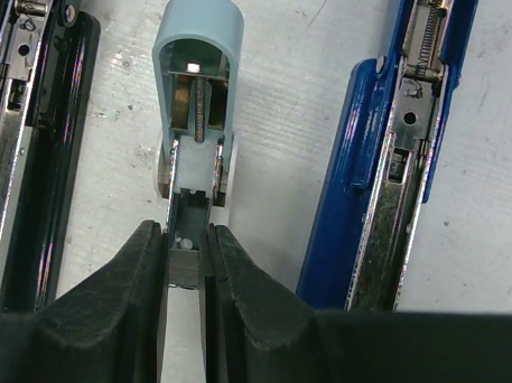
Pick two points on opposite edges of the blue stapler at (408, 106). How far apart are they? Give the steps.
True size ≈ 3.5 cm
Endpoints: (348, 90), (446, 117)
Size in pixels = √((446 - 348)² + (117 - 90)²) = 102 px
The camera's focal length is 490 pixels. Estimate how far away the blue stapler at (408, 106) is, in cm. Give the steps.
Depth = focal length · true size / size in pixels = 490 · 3.5 / 102 = 16.8 cm
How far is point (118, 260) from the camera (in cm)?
10.9
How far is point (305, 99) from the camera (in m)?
0.183
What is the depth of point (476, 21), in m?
0.177
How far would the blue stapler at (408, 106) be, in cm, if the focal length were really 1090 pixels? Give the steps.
Depth = focal length · true size / size in pixels = 1090 · 3.5 / 102 = 37.4 cm
